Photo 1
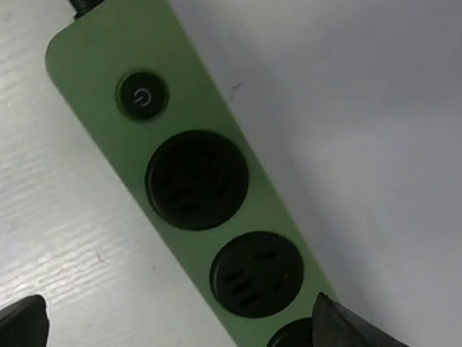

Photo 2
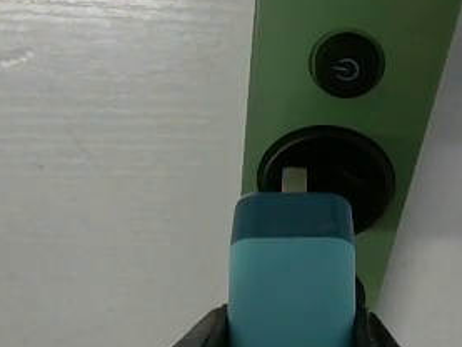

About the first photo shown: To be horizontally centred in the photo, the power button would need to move right.
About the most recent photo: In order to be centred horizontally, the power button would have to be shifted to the left.
